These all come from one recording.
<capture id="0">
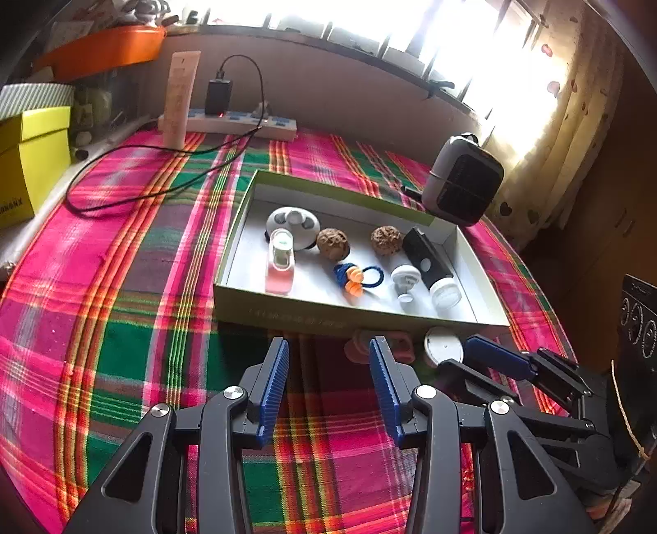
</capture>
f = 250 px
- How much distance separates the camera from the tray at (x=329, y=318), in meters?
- approx. 0.148 m
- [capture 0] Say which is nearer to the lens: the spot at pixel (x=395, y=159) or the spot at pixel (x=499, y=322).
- the spot at pixel (x=499, y=322)
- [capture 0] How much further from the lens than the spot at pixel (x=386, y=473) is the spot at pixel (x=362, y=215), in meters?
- approx. 0.148 m
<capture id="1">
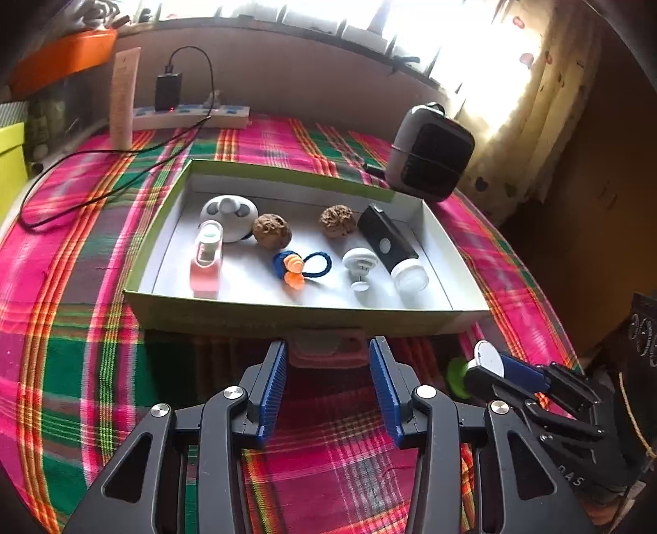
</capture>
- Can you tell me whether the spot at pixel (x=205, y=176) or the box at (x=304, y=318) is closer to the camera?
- the box at (x=304, y=318)
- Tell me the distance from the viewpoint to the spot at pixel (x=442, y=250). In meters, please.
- approx. 0.226 m
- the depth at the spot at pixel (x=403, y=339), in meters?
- approx. 0.172 m
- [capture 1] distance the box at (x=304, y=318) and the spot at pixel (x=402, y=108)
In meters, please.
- approx. 0.666 m
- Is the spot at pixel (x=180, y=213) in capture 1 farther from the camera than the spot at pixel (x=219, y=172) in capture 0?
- no
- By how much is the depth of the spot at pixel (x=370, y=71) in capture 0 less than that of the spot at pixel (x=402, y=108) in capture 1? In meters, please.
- 0.105 m
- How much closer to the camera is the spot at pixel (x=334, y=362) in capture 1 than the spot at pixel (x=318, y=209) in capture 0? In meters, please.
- 0.129 m
